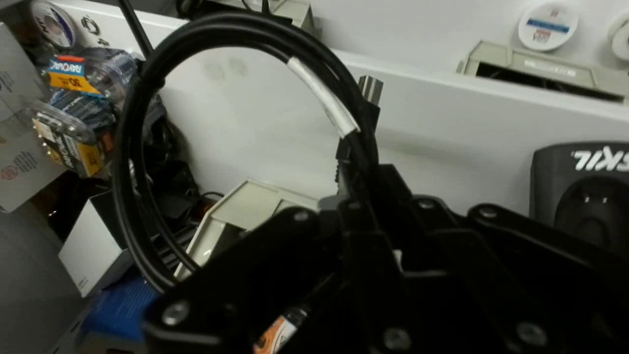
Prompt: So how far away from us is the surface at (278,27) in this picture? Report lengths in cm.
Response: I'd estimate 16.8 cm.

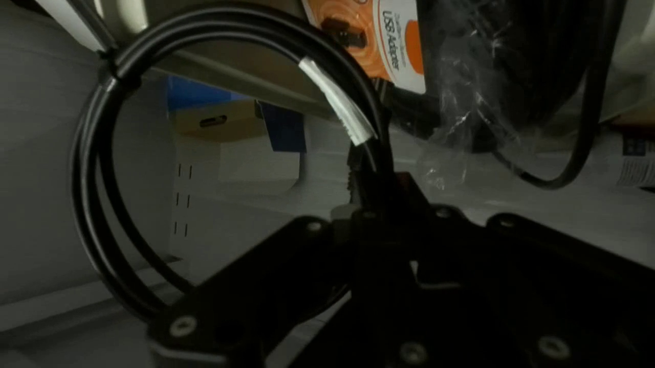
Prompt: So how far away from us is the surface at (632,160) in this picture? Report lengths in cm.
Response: I'd estimate 25.0 cm.

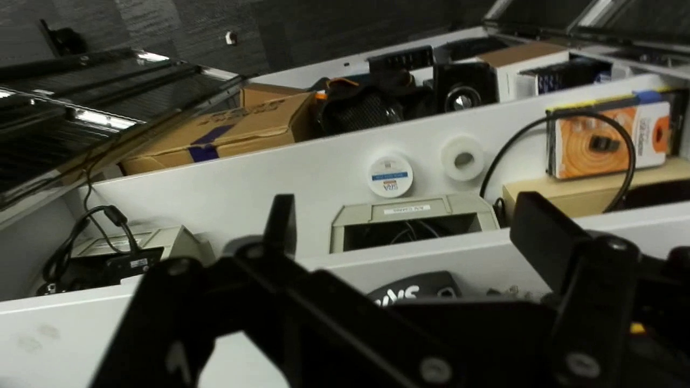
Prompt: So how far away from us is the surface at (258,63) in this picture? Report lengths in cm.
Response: I'd estimate 197.6 cm.

